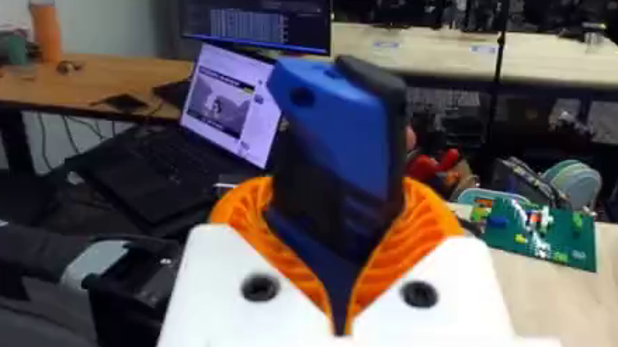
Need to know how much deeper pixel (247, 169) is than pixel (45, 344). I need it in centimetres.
61.9 cm
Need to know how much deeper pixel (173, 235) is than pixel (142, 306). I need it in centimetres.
50.9 cm
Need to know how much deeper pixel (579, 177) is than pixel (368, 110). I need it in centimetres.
87.8 cm
